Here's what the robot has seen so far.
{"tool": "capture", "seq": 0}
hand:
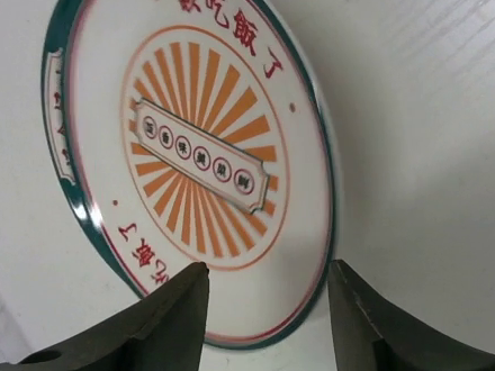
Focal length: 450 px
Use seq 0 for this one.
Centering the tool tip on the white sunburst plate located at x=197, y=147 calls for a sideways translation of 3.5 cm to the left.
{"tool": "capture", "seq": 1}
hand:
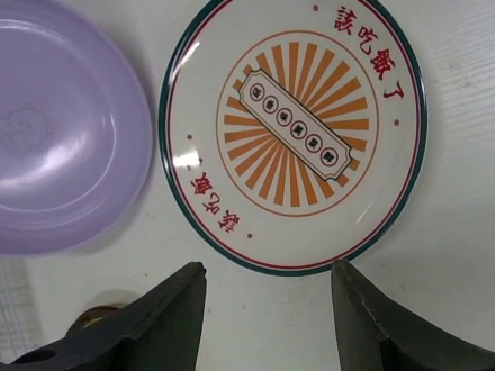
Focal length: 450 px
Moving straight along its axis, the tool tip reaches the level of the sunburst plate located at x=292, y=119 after 13.6 cm.
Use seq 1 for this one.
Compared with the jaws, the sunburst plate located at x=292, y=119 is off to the right.
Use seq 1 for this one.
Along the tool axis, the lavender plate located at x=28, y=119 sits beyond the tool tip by 18.9 cm.
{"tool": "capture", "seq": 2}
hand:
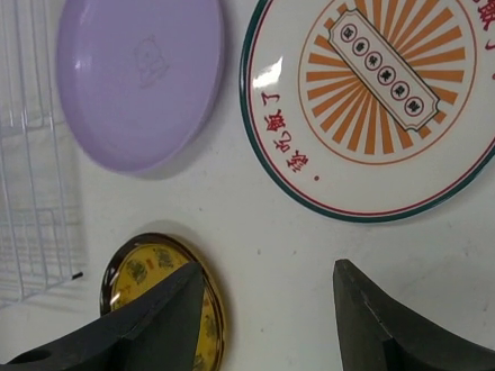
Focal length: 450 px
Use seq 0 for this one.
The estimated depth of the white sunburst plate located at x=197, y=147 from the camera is 21.1 cm.
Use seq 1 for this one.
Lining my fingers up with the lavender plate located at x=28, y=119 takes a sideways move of 18.7 cm to the left.
